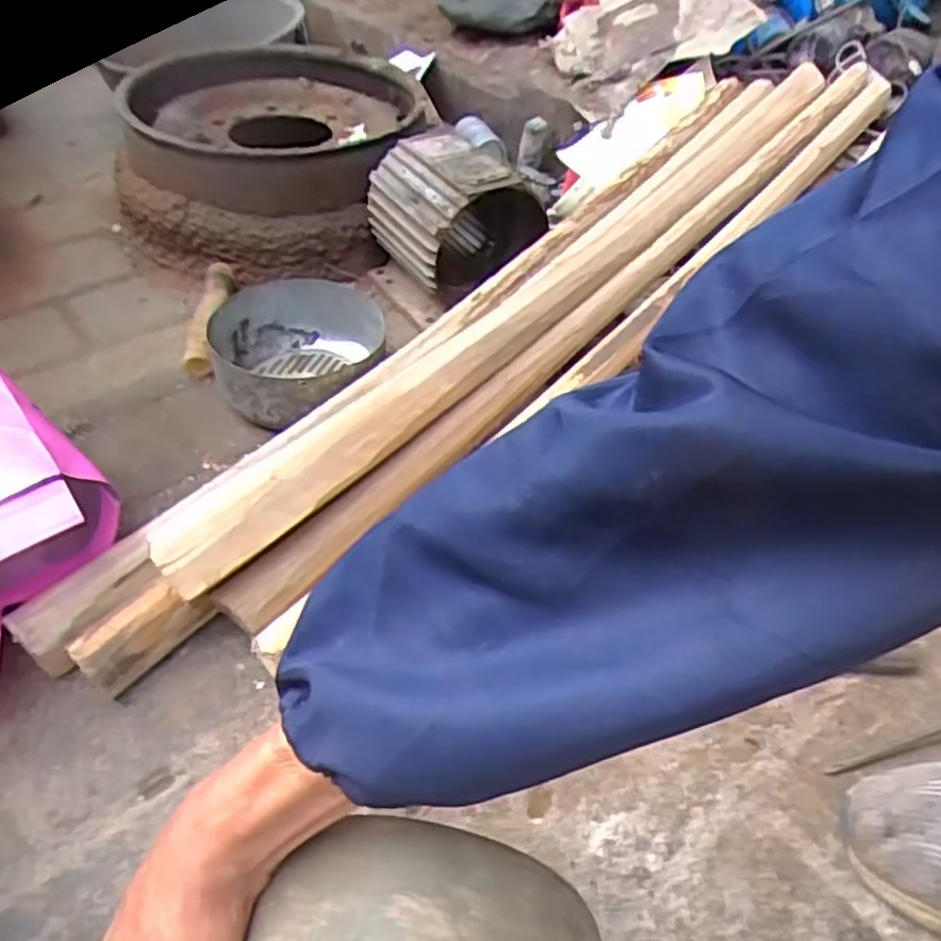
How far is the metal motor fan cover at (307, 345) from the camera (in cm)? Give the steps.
Edges: (209, 350), (386, 350)
Physical size ≈ 18.1 cm
Apparent size = 386 − 209 = 177 px
Focal length ≈ 750 px
Distance = focal length × physical size ÷ apparent size = 750 × 18.1 ÷ 177 = 76.7 cm
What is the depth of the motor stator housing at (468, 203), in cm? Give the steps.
Edges: (398, 141), (499, 268)
Physical size ≈ 19.0 cm
Apparent size = √((499 − 398)² + (268 − 141)²) = 162 px
Distance = focal length × physical size ÷ apparent size = 750 × 19.0 ÷ 162 = 88.0 cm
